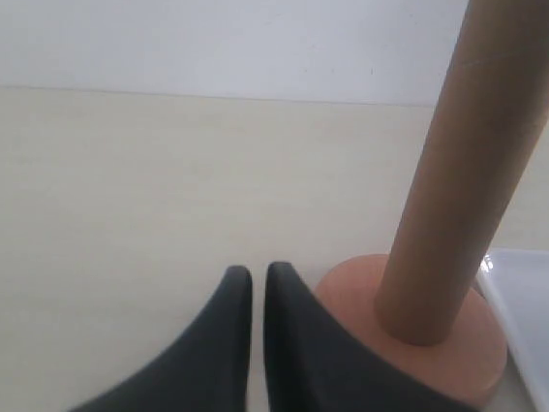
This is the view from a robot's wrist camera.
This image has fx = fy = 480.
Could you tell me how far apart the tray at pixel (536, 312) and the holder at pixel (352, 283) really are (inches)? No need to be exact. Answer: 5
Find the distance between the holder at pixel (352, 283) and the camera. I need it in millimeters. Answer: 346
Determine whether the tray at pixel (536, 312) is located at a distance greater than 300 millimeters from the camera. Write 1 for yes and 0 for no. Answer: 1
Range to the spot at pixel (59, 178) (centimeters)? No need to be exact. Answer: 46
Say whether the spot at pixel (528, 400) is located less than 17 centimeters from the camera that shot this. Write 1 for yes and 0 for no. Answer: 0
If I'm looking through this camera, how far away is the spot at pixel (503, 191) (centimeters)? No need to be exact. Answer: 23
